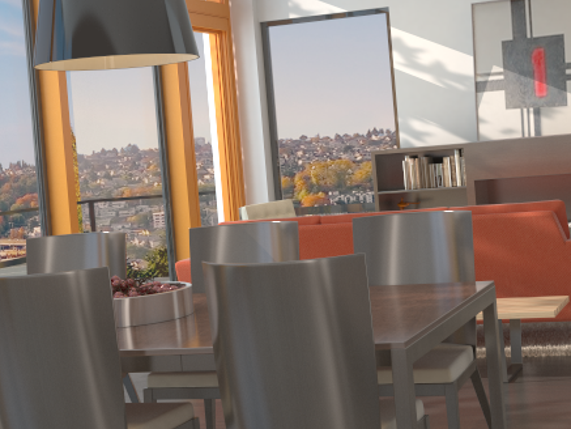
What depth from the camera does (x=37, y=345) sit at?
333cm

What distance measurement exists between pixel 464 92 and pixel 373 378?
8.38 m

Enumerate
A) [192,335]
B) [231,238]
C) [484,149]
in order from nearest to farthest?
[192,335] → [231,238] → [484,149]

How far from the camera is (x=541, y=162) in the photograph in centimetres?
1027

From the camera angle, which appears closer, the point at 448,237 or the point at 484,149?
the point at 448,237

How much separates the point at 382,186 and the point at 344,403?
8.01 metres

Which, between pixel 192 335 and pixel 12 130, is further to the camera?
pixel 12 130

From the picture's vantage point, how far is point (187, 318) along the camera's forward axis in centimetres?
399

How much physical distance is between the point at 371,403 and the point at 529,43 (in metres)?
8.13

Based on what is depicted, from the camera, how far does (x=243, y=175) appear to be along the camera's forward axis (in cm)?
1205

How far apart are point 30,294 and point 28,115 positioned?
5.79 meters

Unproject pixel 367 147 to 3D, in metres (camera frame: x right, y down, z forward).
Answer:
(0.83, -0.68, 11.67)

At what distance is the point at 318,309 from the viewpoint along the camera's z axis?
3018 mm

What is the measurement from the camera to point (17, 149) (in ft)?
28.7

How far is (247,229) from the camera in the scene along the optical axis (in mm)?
4774

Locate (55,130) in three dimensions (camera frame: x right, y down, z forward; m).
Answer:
(-1.74, -0.65, 8.97)

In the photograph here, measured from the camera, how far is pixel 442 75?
11.2 metres

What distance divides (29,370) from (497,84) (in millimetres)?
8059

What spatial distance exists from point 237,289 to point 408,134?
8.52 metres

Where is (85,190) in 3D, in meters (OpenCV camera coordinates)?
(-1.61, -0.20, 9.56)

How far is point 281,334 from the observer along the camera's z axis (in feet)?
9.98

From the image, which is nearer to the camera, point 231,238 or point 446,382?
point 446,382

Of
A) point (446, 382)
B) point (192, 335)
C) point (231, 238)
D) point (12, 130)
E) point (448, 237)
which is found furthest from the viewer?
point (12, 130)
